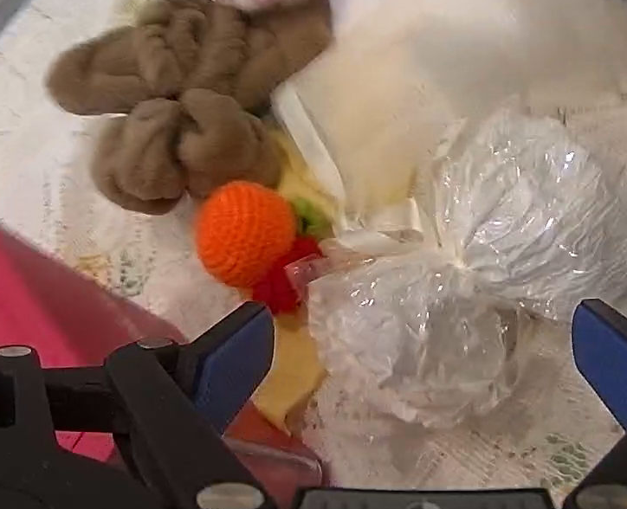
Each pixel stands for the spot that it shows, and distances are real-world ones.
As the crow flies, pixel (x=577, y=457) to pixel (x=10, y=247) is 0.19 m.
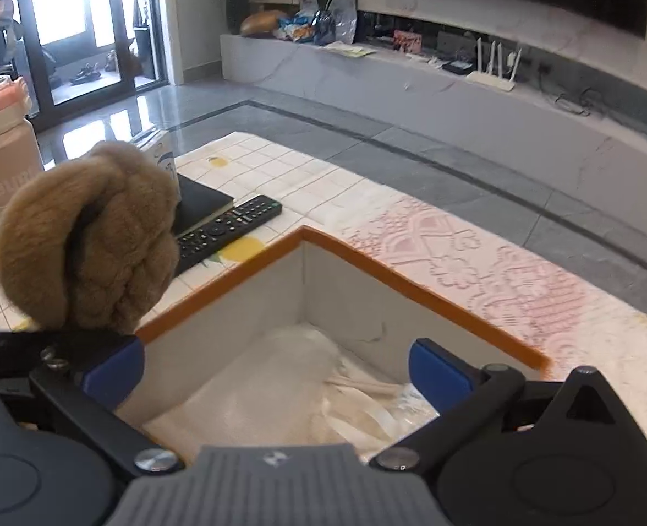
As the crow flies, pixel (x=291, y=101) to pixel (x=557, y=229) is 1.45 m.
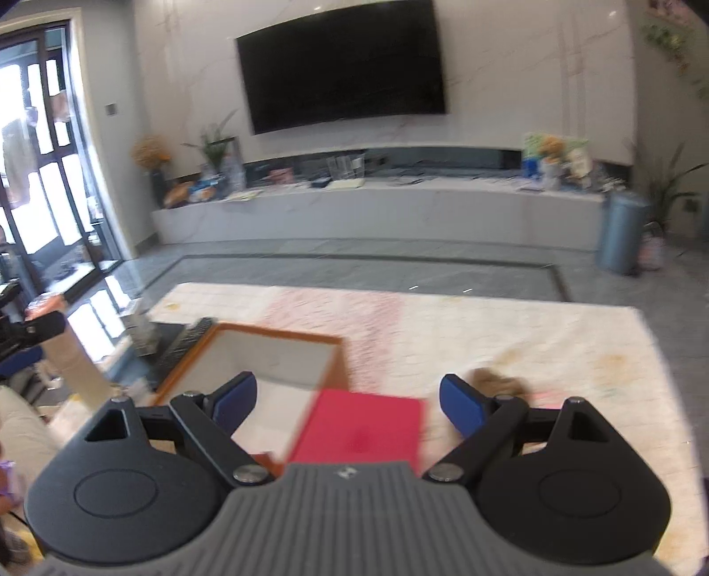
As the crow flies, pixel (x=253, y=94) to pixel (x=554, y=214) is 1.86 m.
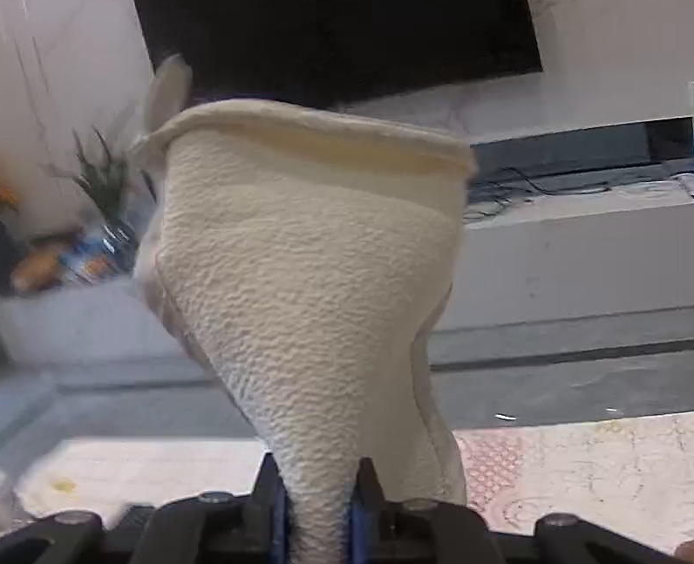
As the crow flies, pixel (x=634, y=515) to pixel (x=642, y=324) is 1.25 m.
